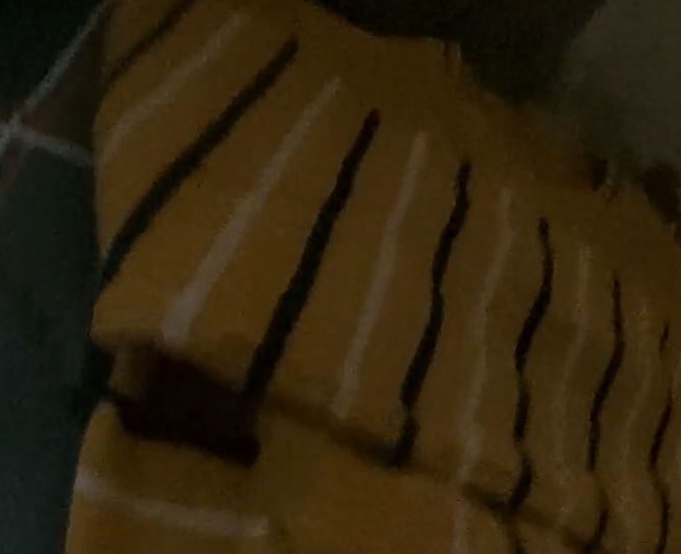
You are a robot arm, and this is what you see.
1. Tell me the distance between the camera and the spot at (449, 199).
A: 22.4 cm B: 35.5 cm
A
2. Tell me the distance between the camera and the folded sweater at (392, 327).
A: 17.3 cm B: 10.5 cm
A
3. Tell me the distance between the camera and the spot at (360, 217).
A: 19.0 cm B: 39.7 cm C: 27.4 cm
A
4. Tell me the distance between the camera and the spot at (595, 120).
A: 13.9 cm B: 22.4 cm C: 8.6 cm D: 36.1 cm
D
